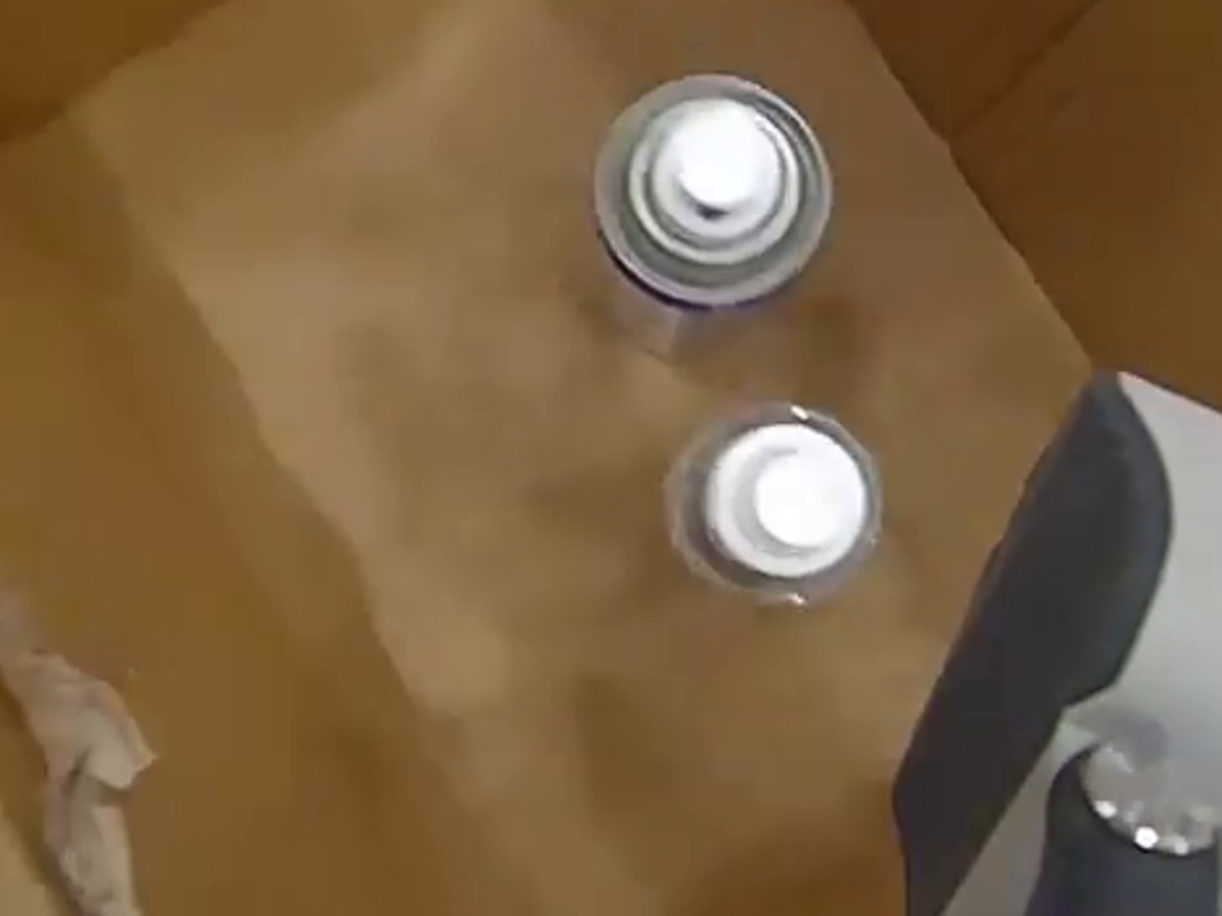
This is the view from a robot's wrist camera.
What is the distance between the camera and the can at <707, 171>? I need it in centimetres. Roughly 23.1 centimetres.
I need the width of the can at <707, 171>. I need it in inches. Roughly 1.8 inches.
